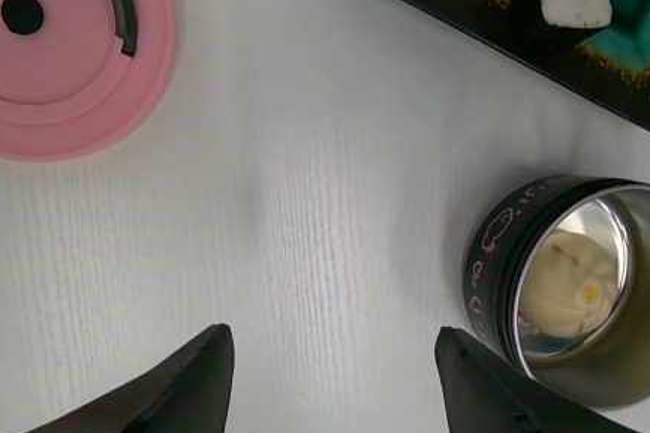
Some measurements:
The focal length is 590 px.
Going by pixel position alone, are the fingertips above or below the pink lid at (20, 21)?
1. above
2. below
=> 2. below
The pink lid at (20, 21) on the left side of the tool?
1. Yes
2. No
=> 1. Yes
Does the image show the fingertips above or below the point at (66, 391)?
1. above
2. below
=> 1. above
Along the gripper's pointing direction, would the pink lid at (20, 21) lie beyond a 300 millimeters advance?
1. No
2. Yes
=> 1. No
